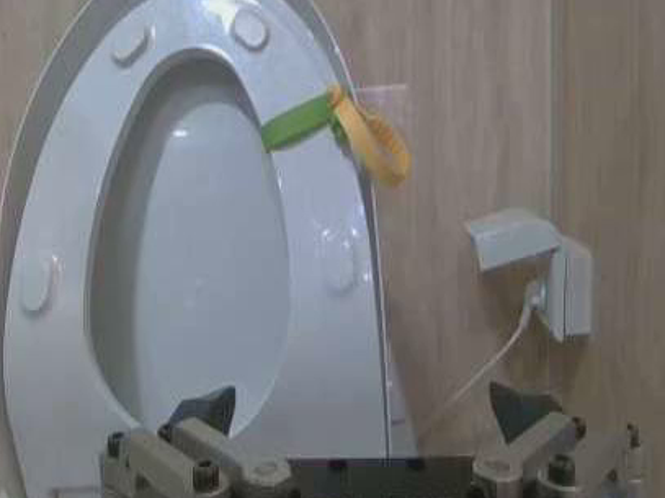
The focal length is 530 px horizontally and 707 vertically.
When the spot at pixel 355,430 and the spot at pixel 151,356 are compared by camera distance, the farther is the spot at pixel 151,356.
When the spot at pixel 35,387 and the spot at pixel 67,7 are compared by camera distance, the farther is the spot at pixel 67,7.
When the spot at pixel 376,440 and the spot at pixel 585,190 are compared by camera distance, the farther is the spot at pixel 585,190.
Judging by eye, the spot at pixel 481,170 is 80 cm from the camera.
